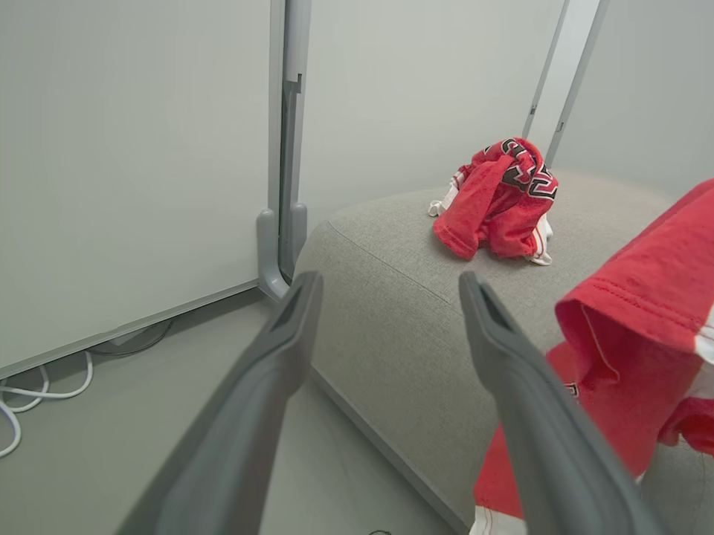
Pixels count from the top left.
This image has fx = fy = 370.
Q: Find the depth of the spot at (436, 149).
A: roughly 105.4cm
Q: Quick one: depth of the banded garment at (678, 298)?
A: roughly 15.5cm
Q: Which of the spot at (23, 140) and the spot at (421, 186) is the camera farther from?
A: the spot at (421, 186)
